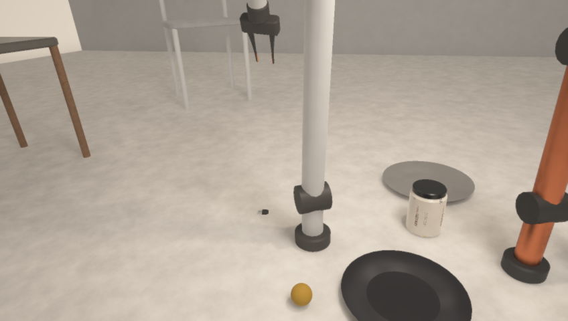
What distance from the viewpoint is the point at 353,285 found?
0.706m

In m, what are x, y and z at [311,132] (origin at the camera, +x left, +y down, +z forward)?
(-0.054, -0.056, 0.692)

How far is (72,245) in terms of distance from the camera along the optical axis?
882 mm

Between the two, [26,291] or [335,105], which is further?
[335,105]

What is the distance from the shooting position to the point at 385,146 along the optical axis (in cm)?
138.1

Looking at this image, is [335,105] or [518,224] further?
[335,105]

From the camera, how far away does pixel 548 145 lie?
0.622m

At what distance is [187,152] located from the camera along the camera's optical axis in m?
1.398

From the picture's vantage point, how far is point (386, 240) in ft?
2.789

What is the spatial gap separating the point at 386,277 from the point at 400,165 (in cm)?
54.1

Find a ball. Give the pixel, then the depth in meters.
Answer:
(301, 294), 0.658 meters

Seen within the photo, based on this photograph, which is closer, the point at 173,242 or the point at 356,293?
the point at 356,293

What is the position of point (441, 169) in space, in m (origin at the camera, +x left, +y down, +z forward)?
(-0.526, 0.030, 1.154)

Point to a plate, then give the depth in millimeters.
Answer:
(419, 170), 1168 millimeters

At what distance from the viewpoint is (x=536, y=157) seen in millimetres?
1235

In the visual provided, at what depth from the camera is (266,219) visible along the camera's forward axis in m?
0.950

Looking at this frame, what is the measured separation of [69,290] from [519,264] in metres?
0.948

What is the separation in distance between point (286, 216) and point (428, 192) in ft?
1.229

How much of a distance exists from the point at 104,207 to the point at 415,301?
2.915ft

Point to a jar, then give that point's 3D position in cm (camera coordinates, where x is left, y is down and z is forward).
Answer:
(426,208), at (-33.7, 11.3, 81.5)
